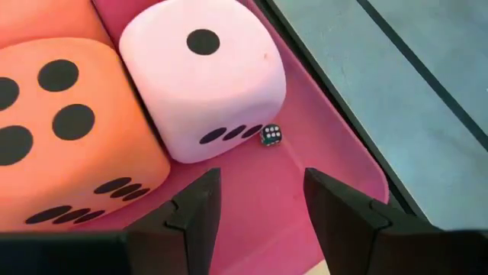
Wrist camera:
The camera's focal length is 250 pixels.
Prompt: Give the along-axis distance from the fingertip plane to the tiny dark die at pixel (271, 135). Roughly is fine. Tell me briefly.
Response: 4 inches more.

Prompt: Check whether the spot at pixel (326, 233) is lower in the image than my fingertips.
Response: Yes.

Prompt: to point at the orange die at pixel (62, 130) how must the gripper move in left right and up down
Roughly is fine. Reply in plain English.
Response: 4 inches to the left and 1 inch up to line up with the orange die at pixel (62, 130).

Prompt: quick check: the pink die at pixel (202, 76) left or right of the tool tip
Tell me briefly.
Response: Should be left.

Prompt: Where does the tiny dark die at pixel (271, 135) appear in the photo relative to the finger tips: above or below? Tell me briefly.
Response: In the photo, the tiny dark die at pixel (271, 135) is above the finger tips.

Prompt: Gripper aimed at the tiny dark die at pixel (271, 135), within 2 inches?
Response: Yes

